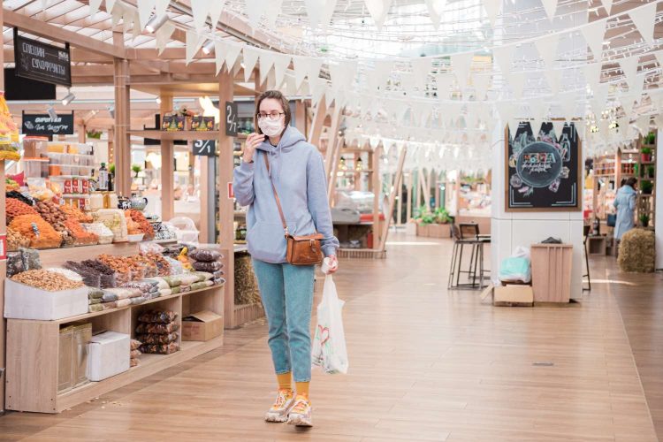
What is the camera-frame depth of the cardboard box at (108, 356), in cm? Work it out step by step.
Edges: (107, 331), (107, 378)
Actual span across the line of sight ≈ 27.9 cm
Span in pixels = 378 − 331 = 47 px
Focal length ≈ 890 px
Distance = focal length × actual span ÷ span in pixels = 890 × 27.9 ÷ 47 = 528.3 cm
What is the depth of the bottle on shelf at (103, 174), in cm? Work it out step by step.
Edges: (103, 162), (102, 190)
Actual span across the line of sight ≈ 21.4 cm
Span in pixels = √((103 − 102)² + (190 − 162)²) = 28 px
Distance = focal length × actual span ÷ span in pixels = 890 × 21.4 ÷ 28 = 680.2 cm
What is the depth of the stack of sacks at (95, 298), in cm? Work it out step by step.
Edges: (95, 287), (95, 311)
Actual span across the line of sight ≈ 14.0 cm
Span in pixels = 311 − 287 = 24 px
Distance = focal length × actual span ÷ span in pixels = 890 × 14.0 ÷ 24 = 519.2 cm
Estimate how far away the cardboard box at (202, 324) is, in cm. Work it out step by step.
Edges: (181, 326), (223, 326)
Actual span across the line of sight ≈ 31.8 cm
Span in pixels = 223 − 181 = 42 px
Distance = focal length × actual span ÷ span in pixels = 890 × 31.8 ÷ 42 = 673.9 cm
